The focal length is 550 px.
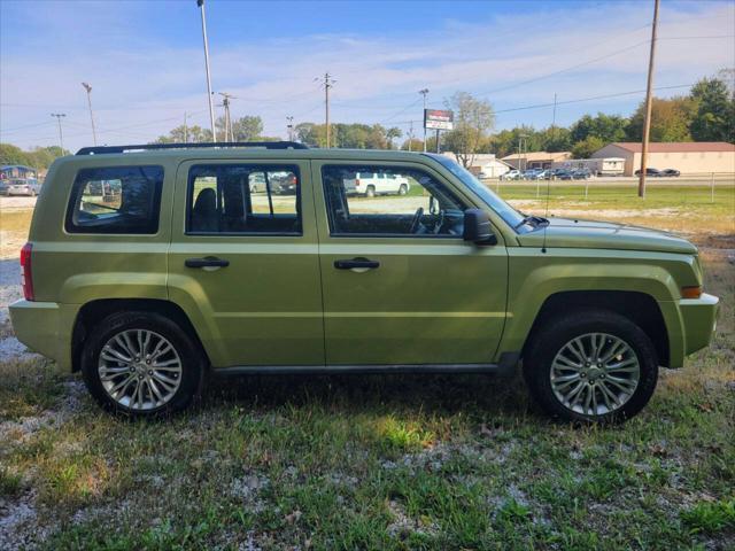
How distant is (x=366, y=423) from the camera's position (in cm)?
391

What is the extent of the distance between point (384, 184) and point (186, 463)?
223 cm

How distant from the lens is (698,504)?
2941 mm

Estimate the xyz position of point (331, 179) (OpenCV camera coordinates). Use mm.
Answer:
(-253, -671, 3852)

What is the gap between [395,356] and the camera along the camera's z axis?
12.7 ft

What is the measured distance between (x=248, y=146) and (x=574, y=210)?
20.6 meters

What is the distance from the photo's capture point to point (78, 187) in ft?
12.6

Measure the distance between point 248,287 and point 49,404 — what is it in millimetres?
2022

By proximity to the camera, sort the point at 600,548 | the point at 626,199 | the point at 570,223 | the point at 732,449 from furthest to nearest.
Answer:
the point at 626,199, the point at 570,223, the point at 732,449, the point at 600,548

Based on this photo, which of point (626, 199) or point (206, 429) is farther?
point (626, 199)

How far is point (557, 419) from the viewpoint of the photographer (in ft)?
12.8

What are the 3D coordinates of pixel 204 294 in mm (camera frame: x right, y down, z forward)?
(-1112, 130, 3768)

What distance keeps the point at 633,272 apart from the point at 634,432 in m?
1.09

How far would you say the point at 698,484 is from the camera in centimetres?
315

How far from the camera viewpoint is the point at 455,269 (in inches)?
146

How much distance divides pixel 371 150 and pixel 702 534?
2.95m

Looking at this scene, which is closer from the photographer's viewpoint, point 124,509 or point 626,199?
point 124,509

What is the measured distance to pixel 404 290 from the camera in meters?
3.73

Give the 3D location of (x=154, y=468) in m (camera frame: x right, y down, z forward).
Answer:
(-1.30, 1.18, 3.36)

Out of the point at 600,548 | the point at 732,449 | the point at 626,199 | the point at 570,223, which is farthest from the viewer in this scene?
the point at 626,199

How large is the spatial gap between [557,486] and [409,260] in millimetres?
1632

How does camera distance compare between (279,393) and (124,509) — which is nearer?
(124,509)

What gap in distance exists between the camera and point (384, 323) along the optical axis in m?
3.78
